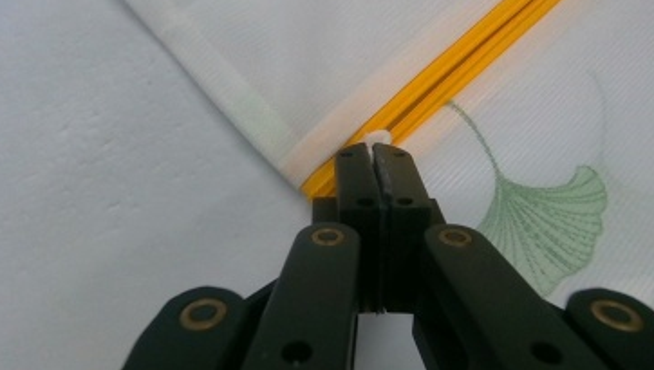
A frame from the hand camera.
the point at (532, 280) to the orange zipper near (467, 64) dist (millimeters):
70
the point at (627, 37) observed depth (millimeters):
128
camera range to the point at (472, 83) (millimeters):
122
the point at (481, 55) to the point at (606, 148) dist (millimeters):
51
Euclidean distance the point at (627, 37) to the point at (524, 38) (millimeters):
37
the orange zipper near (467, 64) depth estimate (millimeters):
123
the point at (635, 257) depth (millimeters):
118
